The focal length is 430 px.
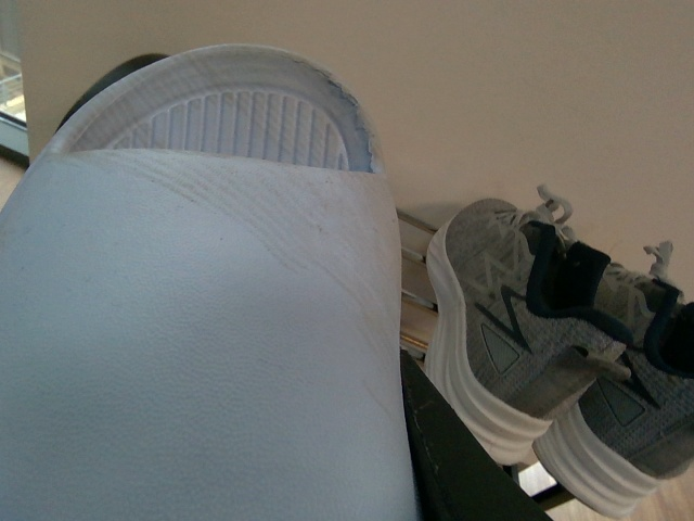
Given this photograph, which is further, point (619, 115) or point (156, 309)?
point (619, 115)

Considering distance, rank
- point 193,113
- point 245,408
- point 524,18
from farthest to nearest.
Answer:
1. point 524,18
2. point 193,113
3. point 245,408

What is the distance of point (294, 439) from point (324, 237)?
32 millimetres

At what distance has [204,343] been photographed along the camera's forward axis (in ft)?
0.209

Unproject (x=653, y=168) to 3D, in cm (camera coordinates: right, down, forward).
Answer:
(30.7, -9.7, 42.8)

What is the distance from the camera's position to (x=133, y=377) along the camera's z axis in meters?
0.062

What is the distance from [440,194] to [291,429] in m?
0.433

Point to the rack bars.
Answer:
[418,292]

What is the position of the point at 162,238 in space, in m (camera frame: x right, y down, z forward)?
(-0.029, -0.004, 0.067)

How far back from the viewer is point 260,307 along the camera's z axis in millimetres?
67

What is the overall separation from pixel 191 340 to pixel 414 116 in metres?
0.404

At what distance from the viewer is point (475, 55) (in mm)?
387

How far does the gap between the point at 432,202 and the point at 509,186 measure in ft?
0.267

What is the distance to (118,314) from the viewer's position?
64 millimetres

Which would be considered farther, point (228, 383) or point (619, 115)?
point (619, 115)

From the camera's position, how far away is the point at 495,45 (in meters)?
0.380

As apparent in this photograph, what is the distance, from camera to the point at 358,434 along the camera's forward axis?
2.62 inches

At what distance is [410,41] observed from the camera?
38.7 centimetres
